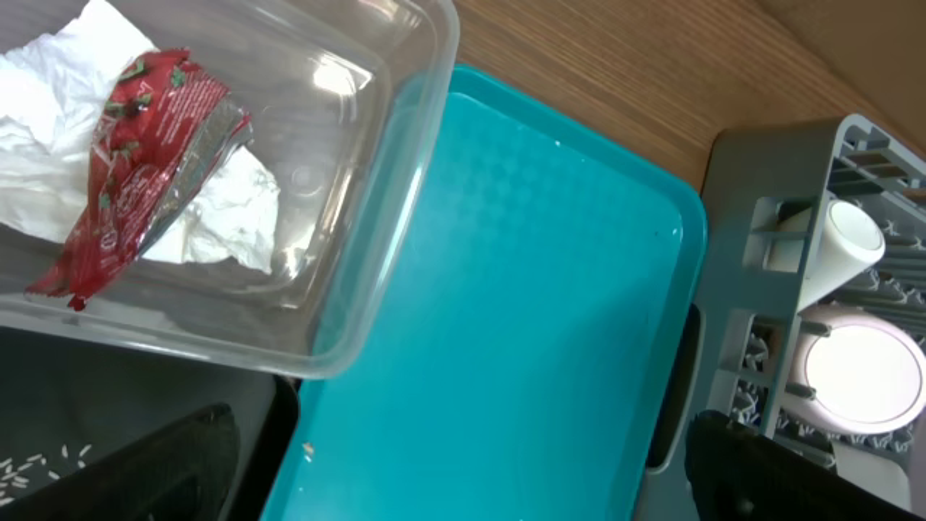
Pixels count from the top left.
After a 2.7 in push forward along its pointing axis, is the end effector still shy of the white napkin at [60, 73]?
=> Yes
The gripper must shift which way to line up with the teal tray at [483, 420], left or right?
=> Right
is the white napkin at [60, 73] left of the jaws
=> Yes
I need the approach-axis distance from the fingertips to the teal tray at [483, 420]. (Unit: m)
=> 0.198 m
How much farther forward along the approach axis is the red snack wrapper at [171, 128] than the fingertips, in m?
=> 0.146 m
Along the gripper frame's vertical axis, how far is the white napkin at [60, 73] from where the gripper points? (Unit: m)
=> Up: 0.056 m
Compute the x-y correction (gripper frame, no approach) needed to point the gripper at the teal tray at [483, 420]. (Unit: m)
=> Right: 0.014 m; down: 0.193 m
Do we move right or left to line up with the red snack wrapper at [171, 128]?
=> Left
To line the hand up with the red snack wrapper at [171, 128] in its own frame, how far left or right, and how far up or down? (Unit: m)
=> Left: 0.133 m; up: 0.034 m
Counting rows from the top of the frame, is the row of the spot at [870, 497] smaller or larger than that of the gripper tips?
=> Larger
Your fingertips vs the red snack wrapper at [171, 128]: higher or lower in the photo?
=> Lower
